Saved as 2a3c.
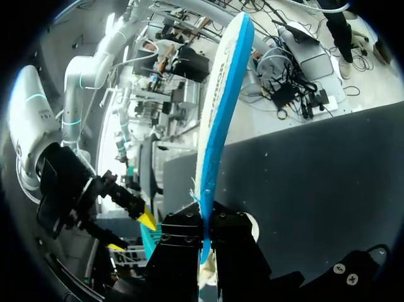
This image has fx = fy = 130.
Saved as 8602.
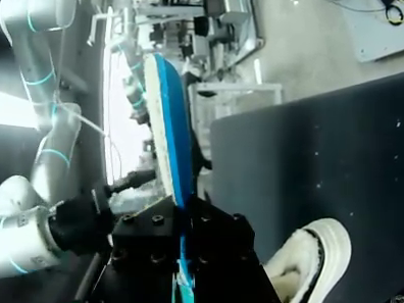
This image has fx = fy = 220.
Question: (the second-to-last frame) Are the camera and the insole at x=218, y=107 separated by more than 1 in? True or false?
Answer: true

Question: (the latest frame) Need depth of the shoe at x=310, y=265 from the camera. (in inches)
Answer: 7.5 in

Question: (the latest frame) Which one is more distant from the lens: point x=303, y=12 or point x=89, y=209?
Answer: point x=303, y=12

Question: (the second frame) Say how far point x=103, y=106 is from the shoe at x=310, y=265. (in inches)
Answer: 204.9 in

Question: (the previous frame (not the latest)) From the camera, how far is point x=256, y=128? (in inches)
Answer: 40.5 in

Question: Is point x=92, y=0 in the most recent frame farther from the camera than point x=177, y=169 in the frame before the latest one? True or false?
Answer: true

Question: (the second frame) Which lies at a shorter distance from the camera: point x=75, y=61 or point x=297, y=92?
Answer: point x=297, y=92

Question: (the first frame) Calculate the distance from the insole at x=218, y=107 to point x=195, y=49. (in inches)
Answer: 146.1 in

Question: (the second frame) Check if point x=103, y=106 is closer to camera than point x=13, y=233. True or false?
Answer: false

